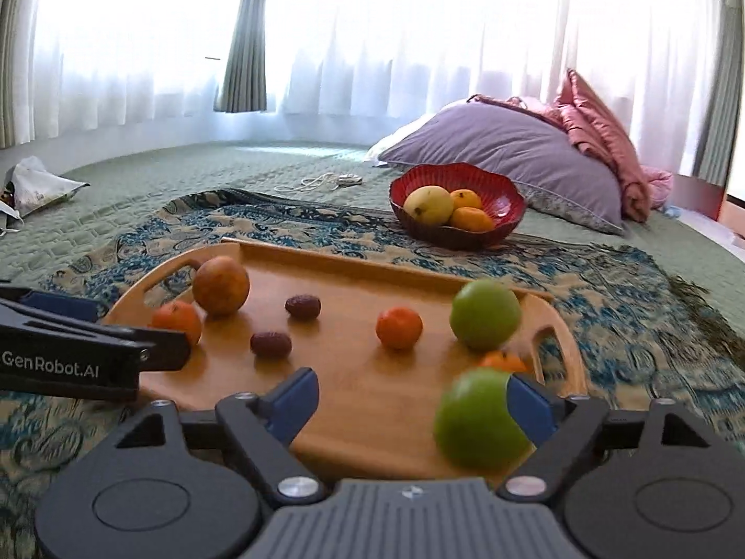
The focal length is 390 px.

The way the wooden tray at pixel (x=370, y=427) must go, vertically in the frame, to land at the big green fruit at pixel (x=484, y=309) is up.
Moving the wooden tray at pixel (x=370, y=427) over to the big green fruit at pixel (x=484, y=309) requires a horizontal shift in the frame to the right.
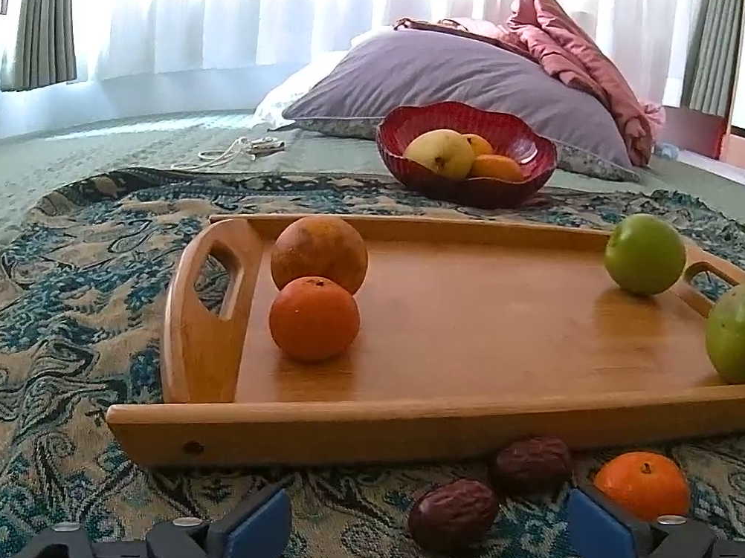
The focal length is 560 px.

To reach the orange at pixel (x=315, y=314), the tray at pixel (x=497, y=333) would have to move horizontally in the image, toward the left.
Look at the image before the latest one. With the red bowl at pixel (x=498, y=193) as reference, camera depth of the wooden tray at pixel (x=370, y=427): closer.
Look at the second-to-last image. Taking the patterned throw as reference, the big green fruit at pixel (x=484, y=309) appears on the left side in the photo.
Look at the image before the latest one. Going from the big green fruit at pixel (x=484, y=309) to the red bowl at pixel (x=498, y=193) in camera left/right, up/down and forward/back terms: 3.5 in to the right, 6.7 in up and 13.7 in forward.
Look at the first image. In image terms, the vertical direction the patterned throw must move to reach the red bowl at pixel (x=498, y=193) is up.
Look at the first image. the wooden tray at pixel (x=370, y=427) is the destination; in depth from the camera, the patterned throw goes closer
